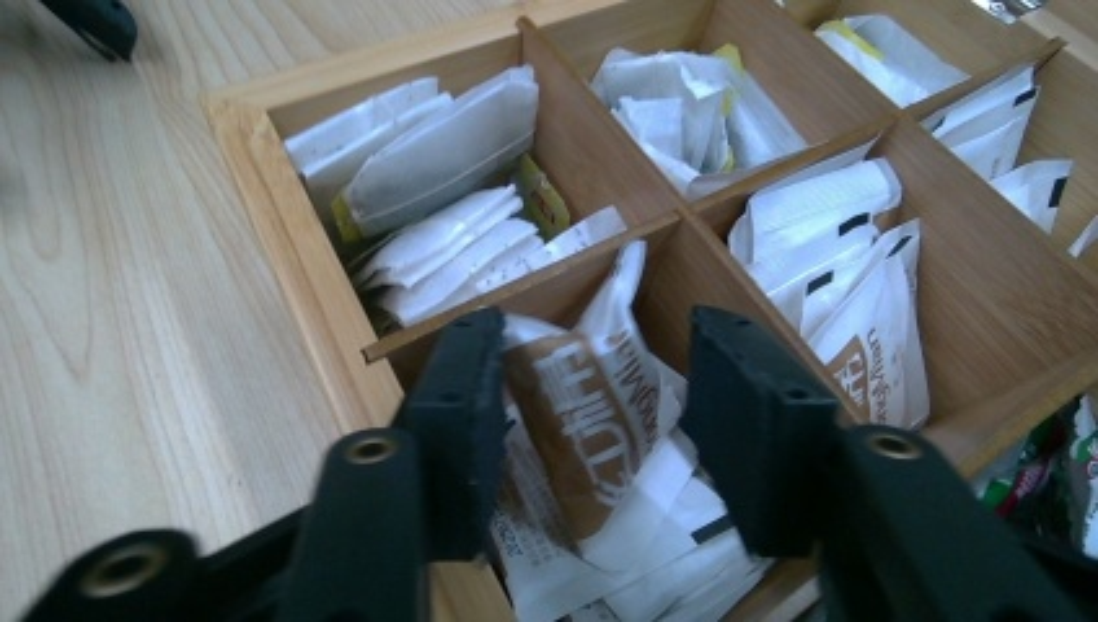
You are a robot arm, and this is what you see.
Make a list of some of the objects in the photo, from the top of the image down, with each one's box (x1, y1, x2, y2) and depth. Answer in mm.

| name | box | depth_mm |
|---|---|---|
| wooden compartment box | [205, 0, 1098, 474] | 137 |
| white paper packet | [816, 16, 969, 106] | 192 |
| white paper packet | [342, 65, 539, 236] | 142 |
| white paper packet | [922, 65, 1036, 135] | 157 |
| white paper packet | [728, 73, 808, 168] | 167 |
| white paper packet | [285, 78, 438, 171] | 128 |
| white paper packet | [935, 88, 1038, 179] | 161 |
| white paper packet | [611, 96, 684, 161] | 152 |
| white paper packet | [728, 158, 901, 264] | 131 |
| white paper packet | [989, 161, 1072, 233] | 173 |
| white paper packet | [352, 184, 523, 288] | 135 |
| white paper packet | [378, 218, 539, 327] | 130 |
| white paper packet | [1070, 218, 1098, 259] | 163 |
| white paper packet | [798, 220, 919, 337] | 130 |
| white paper packet | [805, 241, 930, 430] | 132 |
| white paper packet | [505, 241, 689, 568] | 104 |

